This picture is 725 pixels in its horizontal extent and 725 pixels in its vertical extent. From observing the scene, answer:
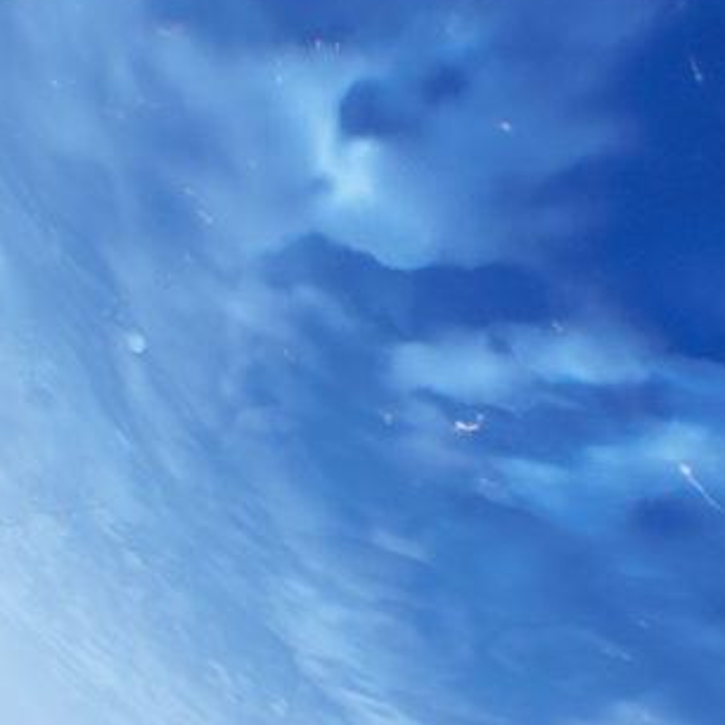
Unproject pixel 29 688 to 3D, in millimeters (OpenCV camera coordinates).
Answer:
(-24780, 24196, 52803)

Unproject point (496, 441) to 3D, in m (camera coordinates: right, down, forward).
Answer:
(1.88, 1.17, 10.64)

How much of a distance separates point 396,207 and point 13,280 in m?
11.5

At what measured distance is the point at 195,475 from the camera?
1709 cm

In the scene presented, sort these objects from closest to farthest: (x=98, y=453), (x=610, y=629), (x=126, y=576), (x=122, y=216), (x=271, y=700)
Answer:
(x=610, y=629), (x=122, y=216), (x=98, y=453), (x=271, y=700), (x=126, y=576)

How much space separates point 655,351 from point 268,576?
38.5 feet

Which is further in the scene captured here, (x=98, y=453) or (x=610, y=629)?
(x=98, y=453)

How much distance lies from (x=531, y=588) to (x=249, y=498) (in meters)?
6.76

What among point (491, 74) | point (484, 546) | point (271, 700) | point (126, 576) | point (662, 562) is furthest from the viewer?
point (126, 576)

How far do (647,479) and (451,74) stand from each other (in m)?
5.17

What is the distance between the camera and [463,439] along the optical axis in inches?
435

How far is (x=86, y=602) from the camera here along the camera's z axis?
29.2m

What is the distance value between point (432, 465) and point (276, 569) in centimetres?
694

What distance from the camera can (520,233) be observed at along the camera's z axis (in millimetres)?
8878

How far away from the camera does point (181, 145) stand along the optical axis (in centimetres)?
1177

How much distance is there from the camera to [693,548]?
30.8 ft

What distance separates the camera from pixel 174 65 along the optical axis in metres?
11.0

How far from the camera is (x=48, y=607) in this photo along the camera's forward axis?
111 ft

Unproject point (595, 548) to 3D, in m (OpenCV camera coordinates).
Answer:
(3.30, 2.66, 10.42)

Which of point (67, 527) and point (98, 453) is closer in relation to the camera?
point (98, 453)

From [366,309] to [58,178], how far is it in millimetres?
6870

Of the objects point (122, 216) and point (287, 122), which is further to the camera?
point (122, 216)

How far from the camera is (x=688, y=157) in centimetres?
741
